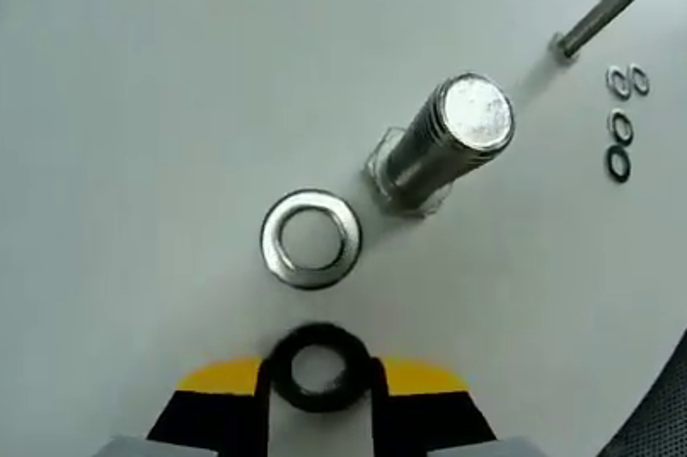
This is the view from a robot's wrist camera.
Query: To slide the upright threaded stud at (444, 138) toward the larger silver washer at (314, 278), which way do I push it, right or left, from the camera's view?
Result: left
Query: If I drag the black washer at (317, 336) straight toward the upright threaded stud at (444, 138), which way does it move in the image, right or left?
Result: right
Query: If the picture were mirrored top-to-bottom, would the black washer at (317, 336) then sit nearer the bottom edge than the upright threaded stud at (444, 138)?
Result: no
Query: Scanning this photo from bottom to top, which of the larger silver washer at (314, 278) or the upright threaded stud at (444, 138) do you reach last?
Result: the upright threaded stud
